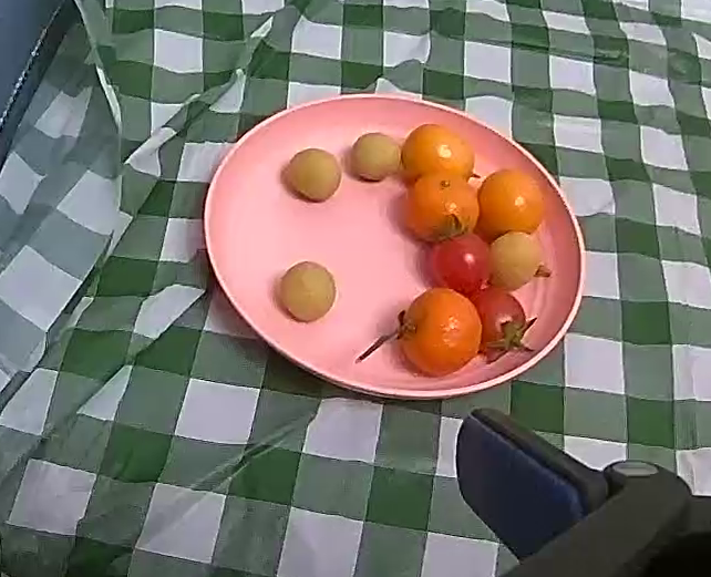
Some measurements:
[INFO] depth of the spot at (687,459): 38.0 centimeters
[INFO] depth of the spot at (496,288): 40.5 centimeters
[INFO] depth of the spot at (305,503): 34.9 centimeters
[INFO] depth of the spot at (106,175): 39.8 centimeters
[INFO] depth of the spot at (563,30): 56.9 centimeters
